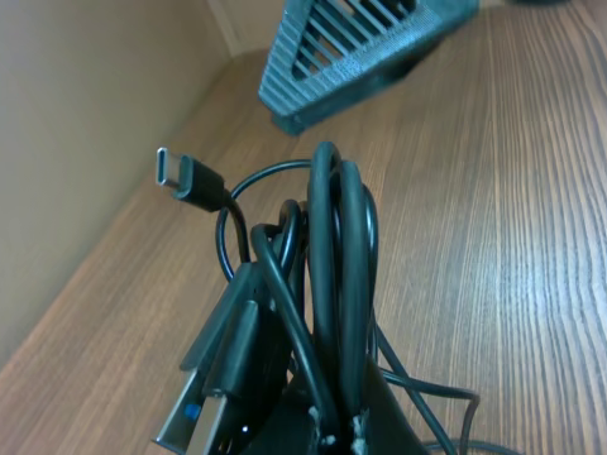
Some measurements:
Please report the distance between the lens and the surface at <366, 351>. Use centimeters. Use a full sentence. The camera is separated from the surface at <366, 351> by 8.3 cm.
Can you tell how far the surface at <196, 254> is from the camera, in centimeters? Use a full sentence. The estimated depth of the surface at <196, 254> from the camera is 49.0 cm.
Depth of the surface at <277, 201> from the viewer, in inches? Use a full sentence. From the viewpoint of this photo, the surface at <277, 201> is 19.8 in away.
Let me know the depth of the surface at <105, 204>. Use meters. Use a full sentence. The depth of the surface at <105, 204> is 0.607 m.
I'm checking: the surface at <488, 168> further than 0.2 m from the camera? yes
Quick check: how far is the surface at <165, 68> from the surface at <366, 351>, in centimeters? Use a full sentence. distance from the surface at <165, 68> to the surface at <366, 351> is roughly 74.4 cm
